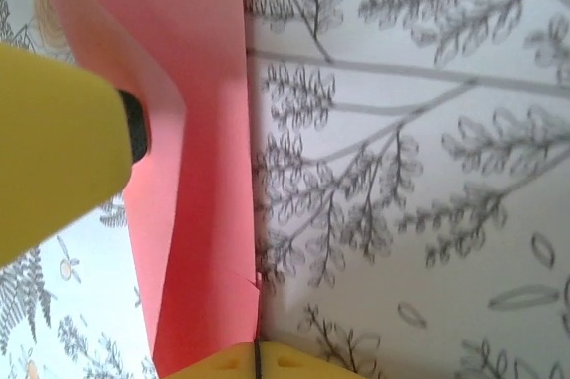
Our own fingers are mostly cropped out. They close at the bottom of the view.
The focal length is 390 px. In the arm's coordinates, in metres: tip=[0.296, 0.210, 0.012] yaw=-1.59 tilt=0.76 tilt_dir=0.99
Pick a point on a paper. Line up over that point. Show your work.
Paper: pixel (201, 175)
Where the gripper would land: (265, 358)
Offset right in the image: about -0.015 m
Offset up in the image: about 0.045 m
Image right, in the arm's axes = (cos(yaw), sin(yaw)) = (cos(-1.59), sin(-1.59)) = (-0.019, -1.000)
Image up, in the arm's axes = (-sin(yaw), cos(yaw)) = (1.000, -0.019)
Move = offset right * image right + offset up * image up = -0.015 * (-0.019, -1.000) + 0.045 * (1.000, -0.019) = (0.045, 0.014) m
Goal = tip + move = (0.296, 0.210) + (0.045, 0.014) = (0.341, 0.224) m
Length of the move = sqrt(0.045^2 + 0.014^2) = 0.047 m
Lined up before the move (within 0.02 m)? 0.047 >= 0.02, so no
